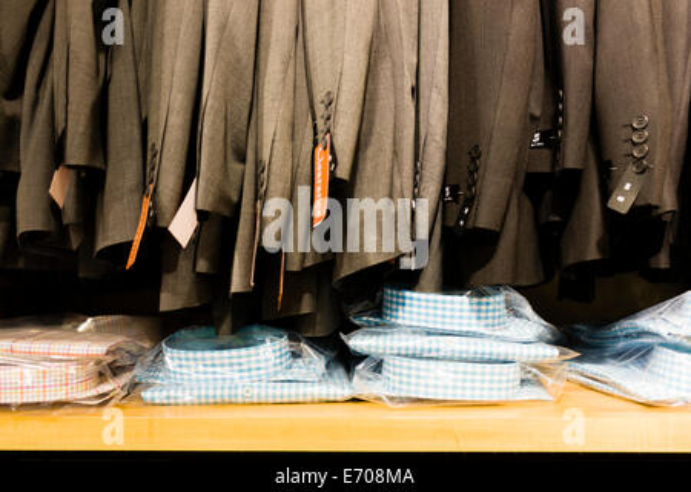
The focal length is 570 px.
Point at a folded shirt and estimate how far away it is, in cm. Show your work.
Position in the image: (447, 346)
Edge pixels: (343, 337), (570, 354)
Span in pixels = √((570 - 343)² + (354 - 337)²) = 228 px
Real span ≈ 26.0 cm
Distance from the camera = focal length × real span / span in pixels = 570 × 26.0 / 228 = 65.0 cm
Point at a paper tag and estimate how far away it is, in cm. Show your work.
Position in the image: (321, 182)
Edge pixels: (315, 226), (327, 134)
Span in pixels = √((327 - 315)² + (226 - 134)²) = 93 px
Real span ≈ 9.2 cm
Distance from the camera = focal length × real span / span in pixels = 570 × 9.2 / 93 = 56.4 cm
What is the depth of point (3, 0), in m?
0.624
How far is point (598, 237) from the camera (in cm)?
60.8
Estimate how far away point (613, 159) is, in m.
0.587
